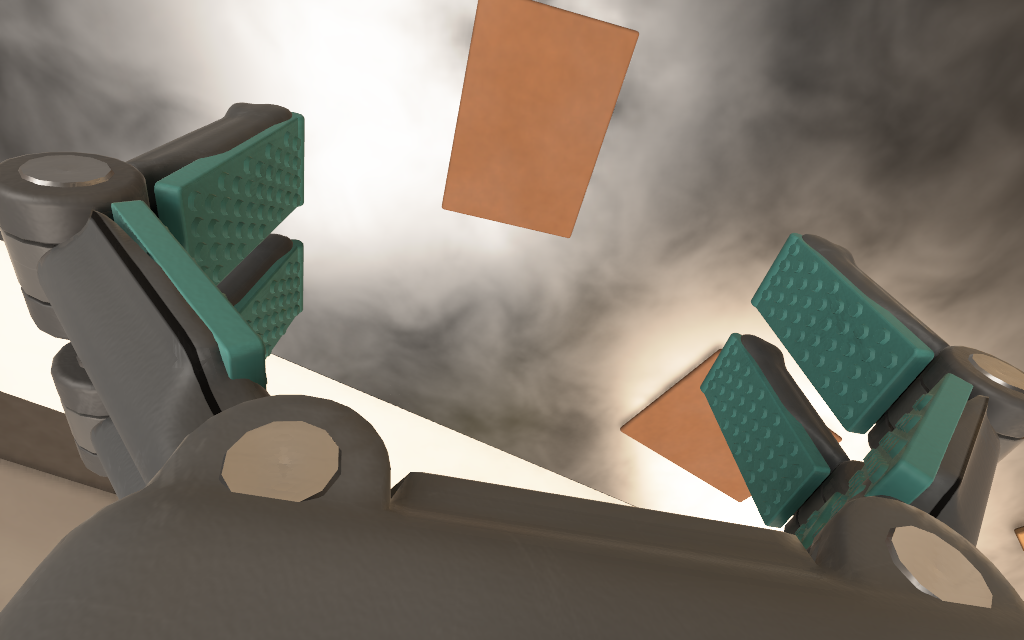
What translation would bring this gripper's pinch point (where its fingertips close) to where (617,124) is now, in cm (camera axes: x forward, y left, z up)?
(11.5, -4.5, 8.1)

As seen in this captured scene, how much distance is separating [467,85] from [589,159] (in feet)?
0.219

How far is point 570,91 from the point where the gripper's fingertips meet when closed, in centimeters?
14.1

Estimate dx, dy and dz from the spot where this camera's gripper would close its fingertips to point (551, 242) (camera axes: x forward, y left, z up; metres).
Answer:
(0.150, -0.016, 0.030)

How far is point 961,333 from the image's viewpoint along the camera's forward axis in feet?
1.021

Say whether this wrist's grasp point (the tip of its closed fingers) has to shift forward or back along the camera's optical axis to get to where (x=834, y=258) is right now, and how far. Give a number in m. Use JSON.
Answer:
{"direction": "back", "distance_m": 0.018}

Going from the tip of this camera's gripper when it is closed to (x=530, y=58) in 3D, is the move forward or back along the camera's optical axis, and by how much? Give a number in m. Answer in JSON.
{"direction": "forward", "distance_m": 0.097}

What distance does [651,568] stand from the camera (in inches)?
1.47

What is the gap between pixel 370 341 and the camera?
318 millimetres

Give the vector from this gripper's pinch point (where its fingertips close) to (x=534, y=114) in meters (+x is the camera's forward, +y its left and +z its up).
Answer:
(0.110, -0.005, 0.083)

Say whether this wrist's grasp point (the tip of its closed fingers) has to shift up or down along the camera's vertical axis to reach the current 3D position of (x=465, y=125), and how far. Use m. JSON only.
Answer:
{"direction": "up", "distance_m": 0.079}

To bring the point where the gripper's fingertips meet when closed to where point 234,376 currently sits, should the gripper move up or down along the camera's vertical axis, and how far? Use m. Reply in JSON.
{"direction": "down", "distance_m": 0.017}

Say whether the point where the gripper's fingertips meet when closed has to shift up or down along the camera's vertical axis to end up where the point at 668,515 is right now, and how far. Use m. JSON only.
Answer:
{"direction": "down", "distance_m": 0.030}

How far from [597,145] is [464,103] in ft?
0.215

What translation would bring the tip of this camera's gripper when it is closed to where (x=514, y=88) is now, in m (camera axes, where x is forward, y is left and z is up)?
(0.104, 0.004, 0.093)

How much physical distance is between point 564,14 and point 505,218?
0.312ft

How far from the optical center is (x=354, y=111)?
0.241 meters

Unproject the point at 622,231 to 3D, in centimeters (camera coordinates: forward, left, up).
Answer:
(27.5, -5.9, 4.7)

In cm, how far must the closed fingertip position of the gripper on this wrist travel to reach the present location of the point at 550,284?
16.6

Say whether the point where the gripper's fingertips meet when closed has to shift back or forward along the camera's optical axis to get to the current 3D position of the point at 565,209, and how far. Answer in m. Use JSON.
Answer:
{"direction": "forward", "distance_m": 0.136}
